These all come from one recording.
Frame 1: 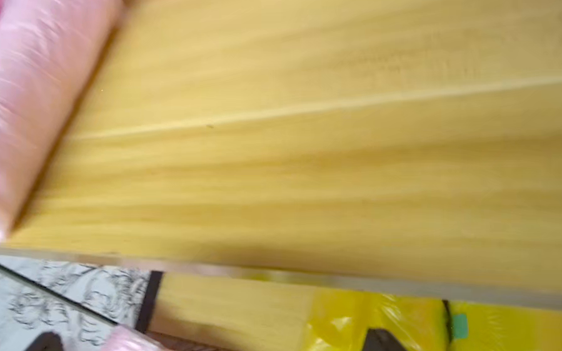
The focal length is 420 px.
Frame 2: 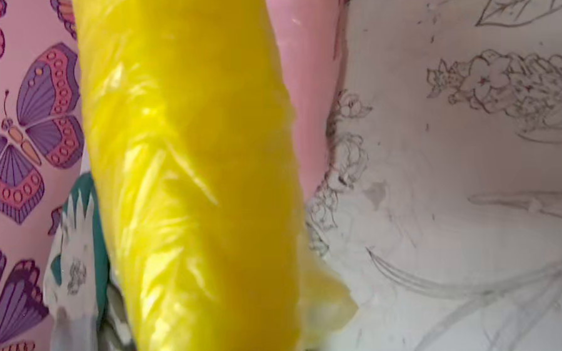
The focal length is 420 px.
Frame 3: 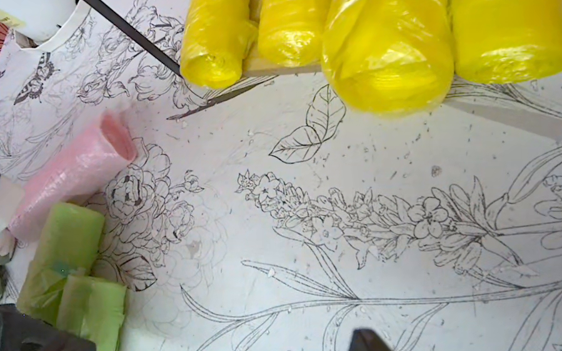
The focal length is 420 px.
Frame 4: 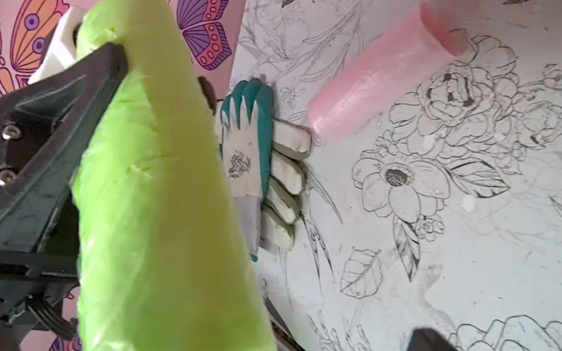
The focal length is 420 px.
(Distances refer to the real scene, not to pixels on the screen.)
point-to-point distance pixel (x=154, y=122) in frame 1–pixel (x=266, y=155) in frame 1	0.06 metres
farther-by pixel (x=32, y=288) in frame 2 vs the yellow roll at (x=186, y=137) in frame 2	0.49 metres
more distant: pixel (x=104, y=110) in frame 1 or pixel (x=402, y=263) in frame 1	pixel (x=104, y=110) in frame 1
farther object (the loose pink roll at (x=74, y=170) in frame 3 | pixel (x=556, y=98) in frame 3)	the loose pink roll at (x=74, y=170) in frame 3
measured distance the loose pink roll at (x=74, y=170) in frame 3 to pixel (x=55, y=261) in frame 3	0.07 metres
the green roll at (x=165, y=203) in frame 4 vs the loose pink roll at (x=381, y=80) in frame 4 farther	the loose pink roll
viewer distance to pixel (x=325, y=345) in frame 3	0.27 metres
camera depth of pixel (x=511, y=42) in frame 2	0.20 metres
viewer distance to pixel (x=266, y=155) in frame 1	0.15 metres
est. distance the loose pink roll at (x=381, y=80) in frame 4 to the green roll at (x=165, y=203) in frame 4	0.30 metres
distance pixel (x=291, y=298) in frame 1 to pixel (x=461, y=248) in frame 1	0.20 metres
